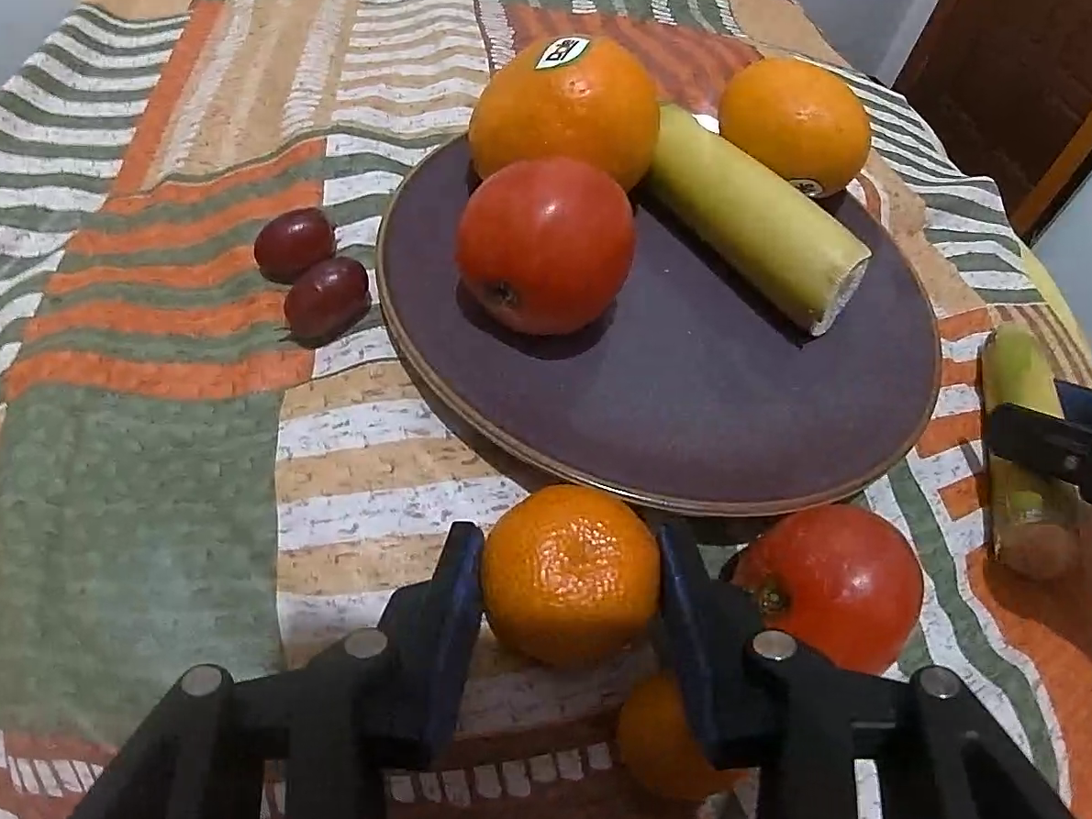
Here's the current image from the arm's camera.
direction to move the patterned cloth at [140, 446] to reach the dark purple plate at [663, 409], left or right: right
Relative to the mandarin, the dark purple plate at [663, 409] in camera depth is farther.
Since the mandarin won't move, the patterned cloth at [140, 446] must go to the right in the image to meet it.
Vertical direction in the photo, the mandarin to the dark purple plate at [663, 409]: up.
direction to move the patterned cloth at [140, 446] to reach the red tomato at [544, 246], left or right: right
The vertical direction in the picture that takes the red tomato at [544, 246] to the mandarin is down.
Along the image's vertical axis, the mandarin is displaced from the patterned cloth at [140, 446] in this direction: down.
